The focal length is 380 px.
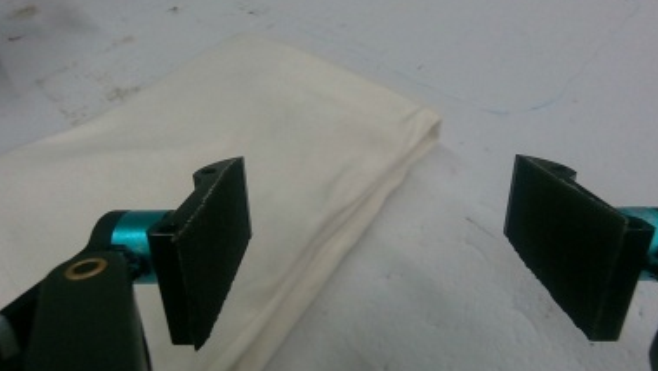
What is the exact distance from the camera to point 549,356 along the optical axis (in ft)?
0.402

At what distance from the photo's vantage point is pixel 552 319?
13.0 cm

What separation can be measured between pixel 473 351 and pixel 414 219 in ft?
0.186

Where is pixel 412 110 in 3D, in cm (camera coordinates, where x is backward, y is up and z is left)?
(-19.2, 3.9, -4.3)

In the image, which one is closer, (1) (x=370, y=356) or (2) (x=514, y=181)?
(2) (x=514, y=181)

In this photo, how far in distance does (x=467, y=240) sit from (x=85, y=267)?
5.23 inches

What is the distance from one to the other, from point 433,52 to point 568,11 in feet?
0.344

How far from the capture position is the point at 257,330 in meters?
0.139

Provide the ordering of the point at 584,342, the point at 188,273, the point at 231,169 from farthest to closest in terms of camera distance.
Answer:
1. the point at 584,342
2. the point at 231,169
3. the point at 188,273

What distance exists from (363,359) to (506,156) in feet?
0.379

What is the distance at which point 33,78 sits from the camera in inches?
10.96

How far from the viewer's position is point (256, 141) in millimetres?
199

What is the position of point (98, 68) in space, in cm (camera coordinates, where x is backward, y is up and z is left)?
(-27.5, 8.5, 16.7)

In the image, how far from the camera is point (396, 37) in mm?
255

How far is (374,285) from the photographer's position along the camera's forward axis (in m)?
0.147

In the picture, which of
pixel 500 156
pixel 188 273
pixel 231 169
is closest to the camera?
pixel 188 273

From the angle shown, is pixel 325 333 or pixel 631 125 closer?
pixel 325 333

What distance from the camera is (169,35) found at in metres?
0.294

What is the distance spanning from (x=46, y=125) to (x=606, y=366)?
12.12 inches

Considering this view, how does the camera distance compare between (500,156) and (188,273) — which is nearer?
(188,273)

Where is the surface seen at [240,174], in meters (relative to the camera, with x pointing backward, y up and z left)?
(-0.103, 0.003, 0.024)

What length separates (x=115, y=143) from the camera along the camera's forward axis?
211 millimetres

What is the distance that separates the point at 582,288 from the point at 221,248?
77 mm
